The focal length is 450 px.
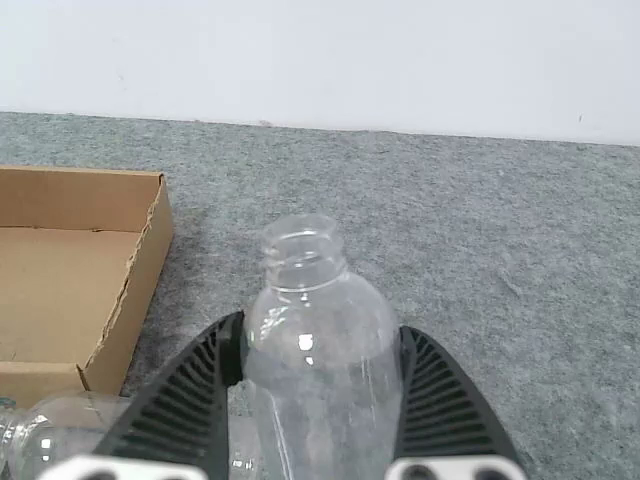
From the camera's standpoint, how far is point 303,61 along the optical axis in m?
0.427

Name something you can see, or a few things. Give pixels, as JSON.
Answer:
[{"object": "upright clear bottle", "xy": [318, 341]}]

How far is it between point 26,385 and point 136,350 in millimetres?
75

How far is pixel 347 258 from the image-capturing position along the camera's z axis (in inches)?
13.04

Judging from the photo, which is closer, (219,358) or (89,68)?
(219,358)

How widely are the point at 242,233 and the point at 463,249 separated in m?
0.170

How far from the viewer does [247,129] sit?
45.5 cm

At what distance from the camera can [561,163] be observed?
0.451 metres

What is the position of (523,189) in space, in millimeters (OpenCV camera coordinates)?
(177, -47, 413)

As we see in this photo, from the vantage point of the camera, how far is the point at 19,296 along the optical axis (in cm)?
28.3

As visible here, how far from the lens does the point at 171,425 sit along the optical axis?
86 millimetres

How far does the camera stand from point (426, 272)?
327 millimetres

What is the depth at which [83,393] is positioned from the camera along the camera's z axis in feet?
0.640

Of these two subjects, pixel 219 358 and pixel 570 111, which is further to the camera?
pixel 570 111

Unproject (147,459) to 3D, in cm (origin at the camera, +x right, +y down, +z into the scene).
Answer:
(-3.1, 3.7, 7.7)

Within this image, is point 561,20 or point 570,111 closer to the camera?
point 561,20

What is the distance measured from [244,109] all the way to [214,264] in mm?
207

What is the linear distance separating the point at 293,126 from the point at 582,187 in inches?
11.25
